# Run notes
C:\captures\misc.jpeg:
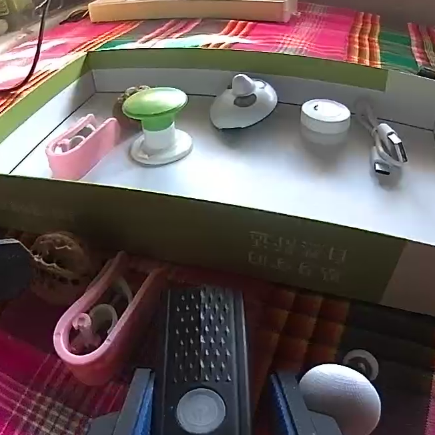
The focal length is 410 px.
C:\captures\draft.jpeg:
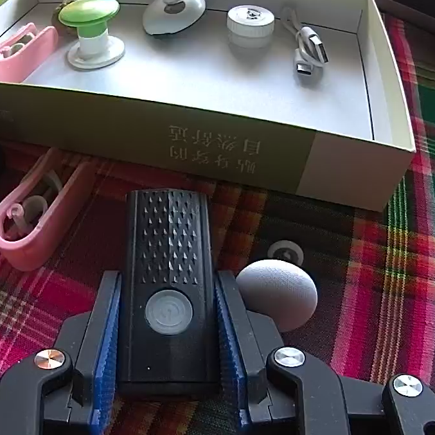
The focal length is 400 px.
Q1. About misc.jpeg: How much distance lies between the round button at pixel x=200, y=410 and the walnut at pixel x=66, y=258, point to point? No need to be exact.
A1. 3 inches

